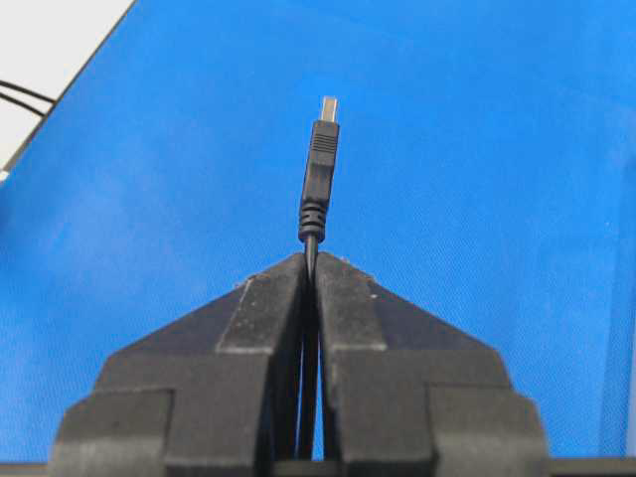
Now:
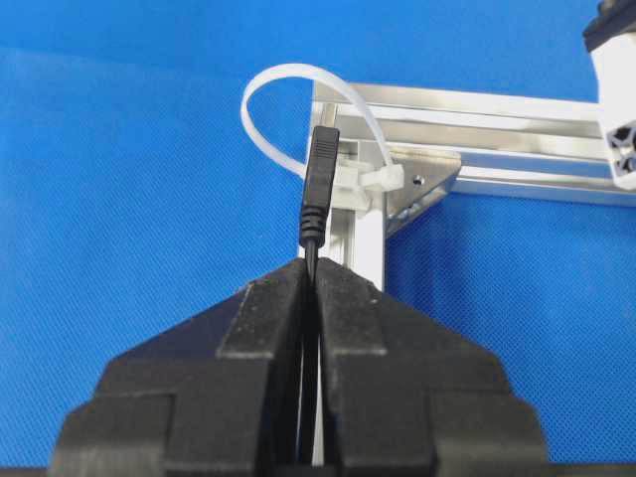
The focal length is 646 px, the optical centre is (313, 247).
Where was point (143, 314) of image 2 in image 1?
[524, 268]
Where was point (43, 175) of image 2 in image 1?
[442, 148]
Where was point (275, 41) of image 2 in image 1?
[630, 81]
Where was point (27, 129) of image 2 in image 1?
[429, 112]
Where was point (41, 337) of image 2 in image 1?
[444, 266]
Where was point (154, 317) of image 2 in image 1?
[533, 272]
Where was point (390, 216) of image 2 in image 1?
out of view
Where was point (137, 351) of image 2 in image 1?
on the gripper
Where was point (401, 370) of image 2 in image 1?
on the gripper
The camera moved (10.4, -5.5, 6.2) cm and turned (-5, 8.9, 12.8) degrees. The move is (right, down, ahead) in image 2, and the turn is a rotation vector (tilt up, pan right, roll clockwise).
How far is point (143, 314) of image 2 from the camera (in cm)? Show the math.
In image 1: (524, 268)
Lens distortion: small
With the camera's turn undone = (524, 268) rotated by (5, -8.9, -12.8) degrees = (412, 177)
Shift in x = 412 - 143 = 269 px
Pixels from centre = 412 - 313 = 99 px
Depth = (focal length × move right - pixels from centre × move ahead) / shift = (646 × 10.4 - 99 × 6.2) / 269 = (6718.4 - 613.8) / 269 = 6104.6 / 269 = 22.7 cm
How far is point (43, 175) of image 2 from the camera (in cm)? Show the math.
In image 1: (442, 148)
Lens distortion: small
With the camera's turn undone = (442, 148) rotated by (5, -8.9, -12.8) degrees = (311, 77)
Shift in x = 311 - 43 = 268 px
Pixels from centre = 311 - 313 = -2 px
Depth = (focal length × move right - pixels from centre × move ahead) / shift = (646 × 10.4 - (-2) × 6.2) / 268 = (6718.4 - (-12.4)) / 268 = 6730.8 / 268 = 25.1 cm
